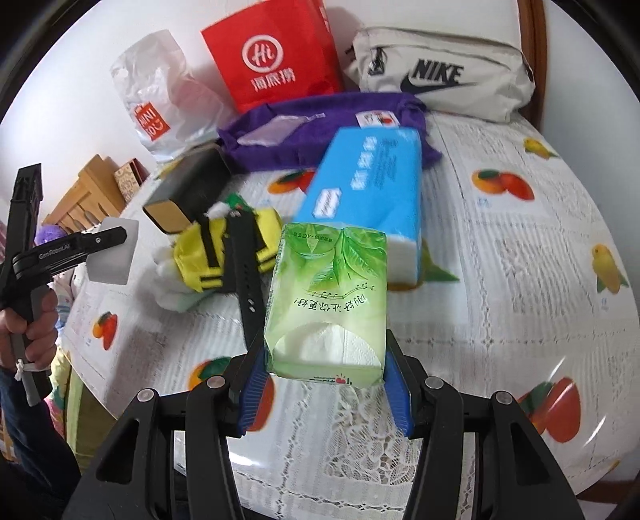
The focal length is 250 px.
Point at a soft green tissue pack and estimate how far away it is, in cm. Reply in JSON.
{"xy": [328, 300], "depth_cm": 11.0}
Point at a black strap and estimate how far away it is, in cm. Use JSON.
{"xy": [244, 276], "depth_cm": 19.7}
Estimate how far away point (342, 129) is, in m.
0.234
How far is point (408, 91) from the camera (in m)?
0.329
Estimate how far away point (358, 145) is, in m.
0.203
